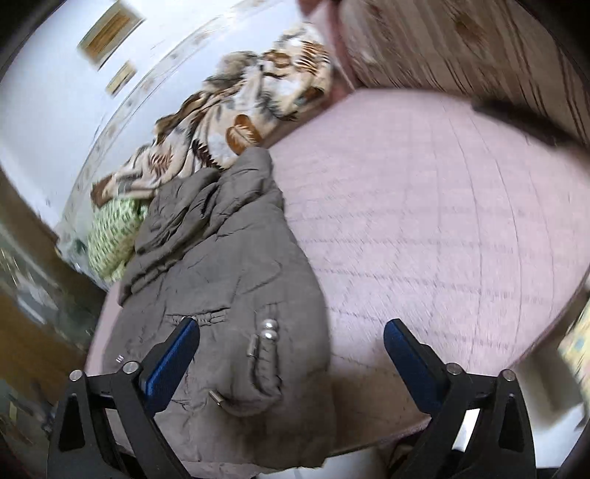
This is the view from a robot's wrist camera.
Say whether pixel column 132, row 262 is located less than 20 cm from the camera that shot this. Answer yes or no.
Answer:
no
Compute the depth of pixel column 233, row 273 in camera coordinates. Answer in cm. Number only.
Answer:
23.6
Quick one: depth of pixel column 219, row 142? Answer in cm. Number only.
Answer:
61.9
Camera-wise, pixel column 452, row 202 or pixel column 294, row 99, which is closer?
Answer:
pixel column 452, row 202
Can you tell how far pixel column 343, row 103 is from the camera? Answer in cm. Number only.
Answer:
53.5
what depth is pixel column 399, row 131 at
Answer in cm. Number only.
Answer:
27.9
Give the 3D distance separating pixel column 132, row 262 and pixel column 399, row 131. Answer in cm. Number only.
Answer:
60.8
